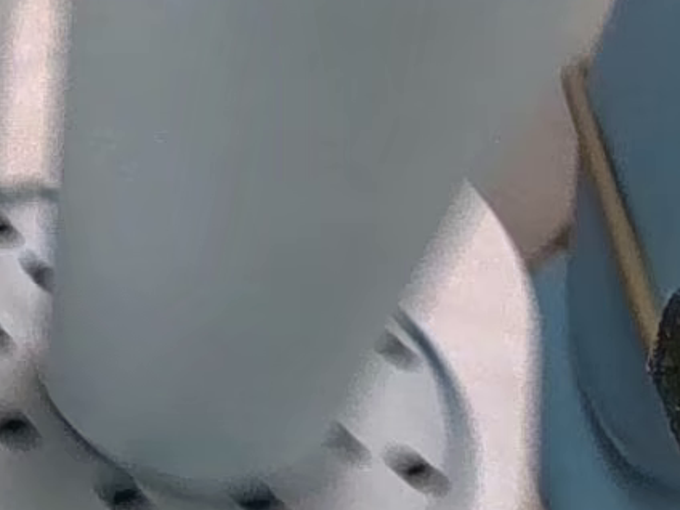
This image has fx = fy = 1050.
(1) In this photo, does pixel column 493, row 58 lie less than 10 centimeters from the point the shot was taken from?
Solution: No.
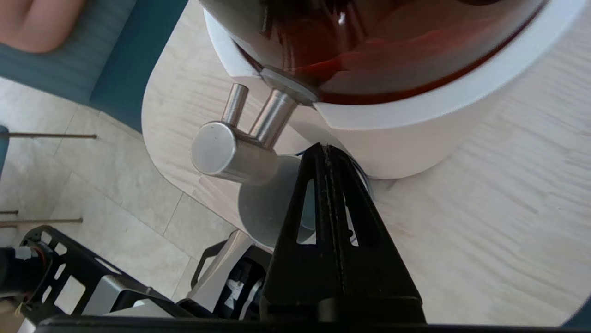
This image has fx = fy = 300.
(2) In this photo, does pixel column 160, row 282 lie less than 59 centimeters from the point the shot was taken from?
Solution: No.
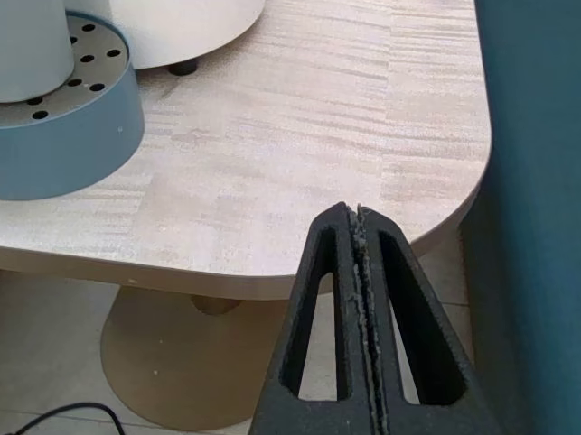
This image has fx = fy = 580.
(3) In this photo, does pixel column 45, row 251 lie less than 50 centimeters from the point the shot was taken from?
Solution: Yes.
